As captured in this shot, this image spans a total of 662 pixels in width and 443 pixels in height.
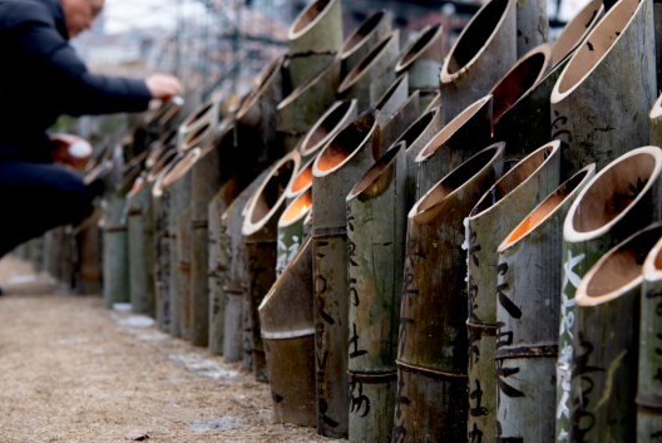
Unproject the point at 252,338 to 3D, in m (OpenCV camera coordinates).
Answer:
(-0.27, 0.40, 2.69)

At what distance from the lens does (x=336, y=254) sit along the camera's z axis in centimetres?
208

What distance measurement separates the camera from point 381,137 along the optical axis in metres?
2.39

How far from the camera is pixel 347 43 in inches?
135

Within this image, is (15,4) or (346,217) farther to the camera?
(15,4)

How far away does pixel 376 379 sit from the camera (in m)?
1.97

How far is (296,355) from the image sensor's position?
86.6 inches

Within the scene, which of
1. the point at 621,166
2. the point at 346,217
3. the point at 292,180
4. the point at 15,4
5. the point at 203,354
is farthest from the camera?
the point at 15,4

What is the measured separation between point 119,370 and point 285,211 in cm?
92

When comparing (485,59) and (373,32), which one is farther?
(373,32)

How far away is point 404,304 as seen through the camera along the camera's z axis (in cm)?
180

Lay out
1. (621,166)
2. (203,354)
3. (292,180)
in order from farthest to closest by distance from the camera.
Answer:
(203,354)
(292,180)
(621,166)

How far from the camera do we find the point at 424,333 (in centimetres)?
175

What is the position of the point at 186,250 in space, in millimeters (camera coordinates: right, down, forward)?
(-629, 125, 3382)

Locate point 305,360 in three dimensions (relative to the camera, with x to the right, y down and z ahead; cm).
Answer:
(-7, 39, 220)

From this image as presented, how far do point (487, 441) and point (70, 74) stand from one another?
3160 mm

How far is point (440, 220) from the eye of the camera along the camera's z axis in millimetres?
1706

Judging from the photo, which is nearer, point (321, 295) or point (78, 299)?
point (321, 295)

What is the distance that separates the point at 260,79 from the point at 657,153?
2.75m

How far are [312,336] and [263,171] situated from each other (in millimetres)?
1114

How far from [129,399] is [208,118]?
6.18 ft

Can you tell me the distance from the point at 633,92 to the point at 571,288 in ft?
1.89

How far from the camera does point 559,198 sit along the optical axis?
153cm
